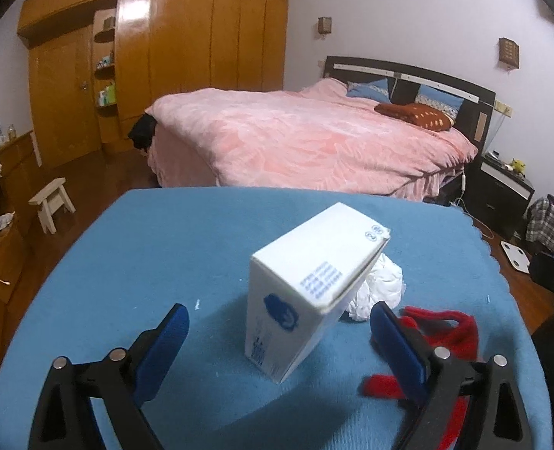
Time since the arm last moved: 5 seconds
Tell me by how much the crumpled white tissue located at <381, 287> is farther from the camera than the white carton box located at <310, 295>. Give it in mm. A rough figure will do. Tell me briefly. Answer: By about 91 mm.
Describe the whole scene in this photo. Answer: Two black gripper fingers reach over a blue surface holding a white box, a crumpled white item and a red cloth. Behind it is a bedroom with a bed under a pink cover, wooden wardrobe-like panels and a small stool on the left.
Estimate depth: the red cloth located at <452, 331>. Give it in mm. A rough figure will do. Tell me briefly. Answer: Somewhere near 120 mm.
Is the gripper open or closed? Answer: The gripper is open.
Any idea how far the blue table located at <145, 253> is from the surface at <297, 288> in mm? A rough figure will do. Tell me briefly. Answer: roughly 210 mm
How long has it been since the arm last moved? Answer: 5 seconds
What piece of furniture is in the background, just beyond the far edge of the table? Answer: A bed
